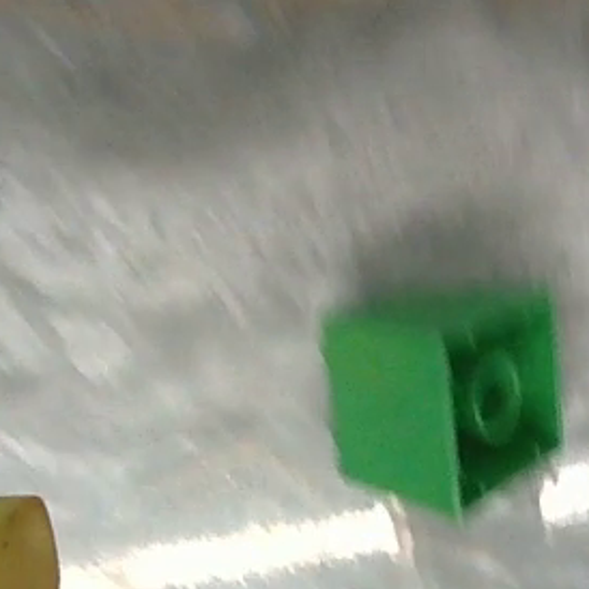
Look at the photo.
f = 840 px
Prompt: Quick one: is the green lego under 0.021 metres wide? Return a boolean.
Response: False

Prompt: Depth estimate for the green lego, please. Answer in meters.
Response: 0.135 metres

